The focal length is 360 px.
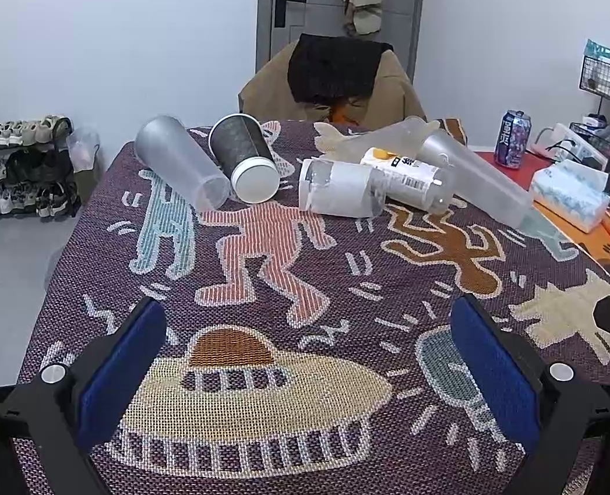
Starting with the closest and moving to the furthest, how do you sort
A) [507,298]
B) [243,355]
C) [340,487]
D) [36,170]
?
[340,487] → [243,355] → [507,298] → [36,170]

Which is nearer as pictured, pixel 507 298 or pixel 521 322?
pixel 521 322

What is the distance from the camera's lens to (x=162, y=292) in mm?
328

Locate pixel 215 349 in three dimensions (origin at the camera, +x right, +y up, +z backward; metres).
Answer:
(-0.072, -0.085, -0.282)

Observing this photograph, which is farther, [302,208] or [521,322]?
[302,208]

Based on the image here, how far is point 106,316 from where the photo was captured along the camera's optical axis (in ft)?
0.936

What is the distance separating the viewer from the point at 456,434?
0.741 ft

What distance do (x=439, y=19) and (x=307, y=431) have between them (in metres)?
1.893

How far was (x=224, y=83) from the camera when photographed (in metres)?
1.646

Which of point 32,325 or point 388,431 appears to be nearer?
point 388,431

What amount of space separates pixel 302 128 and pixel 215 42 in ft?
4.109

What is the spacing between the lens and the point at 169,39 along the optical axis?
1.442m

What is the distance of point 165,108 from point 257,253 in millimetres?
1593

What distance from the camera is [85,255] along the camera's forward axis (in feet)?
1.068

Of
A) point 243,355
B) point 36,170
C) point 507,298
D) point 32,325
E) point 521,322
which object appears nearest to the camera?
point 243,355

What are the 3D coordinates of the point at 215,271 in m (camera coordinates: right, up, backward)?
(-0.091, -0.025, -0.359)

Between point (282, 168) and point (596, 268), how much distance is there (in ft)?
1.630

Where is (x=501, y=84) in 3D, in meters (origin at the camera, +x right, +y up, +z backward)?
(0.801, 0.631, -1.181)

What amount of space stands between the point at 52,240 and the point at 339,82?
1.523m

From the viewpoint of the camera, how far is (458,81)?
1448mm

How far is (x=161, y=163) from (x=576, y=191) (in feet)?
2.100

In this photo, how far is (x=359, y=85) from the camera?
1.002 m

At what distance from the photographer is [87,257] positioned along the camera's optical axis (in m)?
0.327
